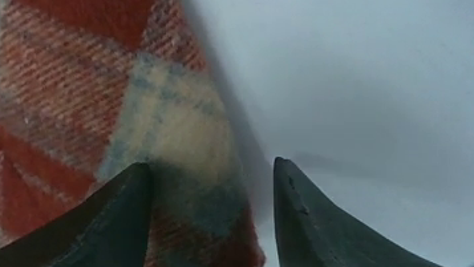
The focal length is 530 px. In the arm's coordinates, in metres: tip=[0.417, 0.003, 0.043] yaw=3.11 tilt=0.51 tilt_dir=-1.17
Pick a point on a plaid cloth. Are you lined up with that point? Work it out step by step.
Plaid cloth: at (1, 55)
Where the gripper would land: (212, 170)
Error right in the picture ≈ -0.058 m
Error up in the picture ≈ 0.033 m
Picture right, in the arm's axes = (cos(yaw), sin(yaw)) = (cos(3.11), sin(3.11)) = (-1.000, 0.032)
Picture up, in the arm's axes = (-sin(yaw), cos(yaw)) = (-0.032, -1.000)
Move = error right · picture right + error up · picture up = -0.058 · (-1.000, 0.032) + 0.033 · (-0.032, -1.000) = (0.057, -0.035) m
Target = tip + move = (0.417, 0.003) + (0.057, -0.035) = (0.474, -0.032) m
Length of the move = √(0.057² + (-0.035)²) = 0.067 m
Lined up (within 0.02 m)? 0.067 ≥ 0.02, so no
